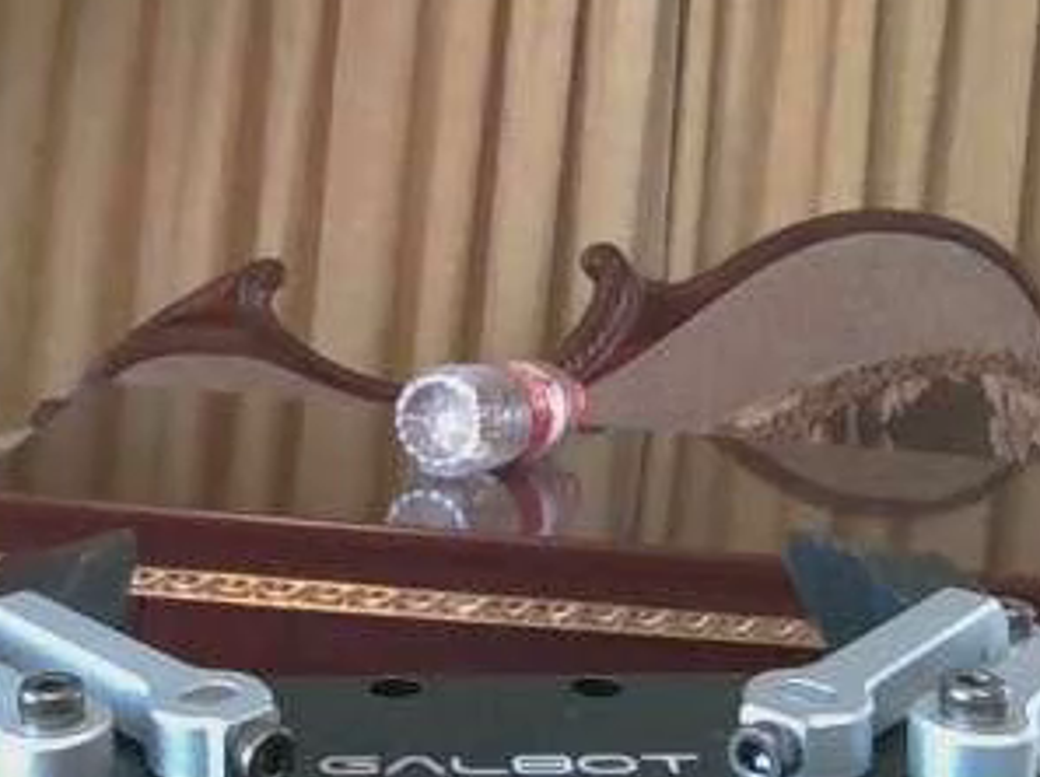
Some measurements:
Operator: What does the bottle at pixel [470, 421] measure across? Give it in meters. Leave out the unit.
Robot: 0.057
